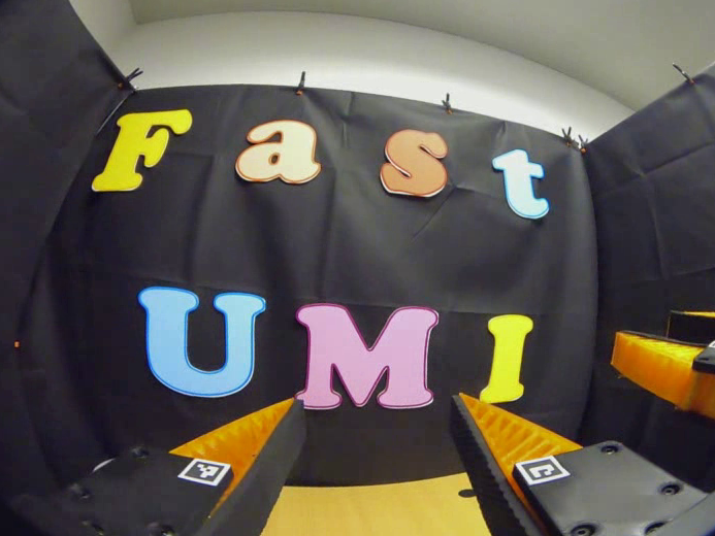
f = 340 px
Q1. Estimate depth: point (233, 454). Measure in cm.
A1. 8.3 centimetres.

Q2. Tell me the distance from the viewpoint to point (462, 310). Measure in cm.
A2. Somewhere near 71.2 centimetres.

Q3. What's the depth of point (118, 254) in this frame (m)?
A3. Close to 0.613 metres.

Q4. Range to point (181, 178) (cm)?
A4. Looks like 65.9 centimetres.

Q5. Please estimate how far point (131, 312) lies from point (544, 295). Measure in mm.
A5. About 991 millimetres.

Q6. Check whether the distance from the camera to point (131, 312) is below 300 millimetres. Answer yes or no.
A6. No.

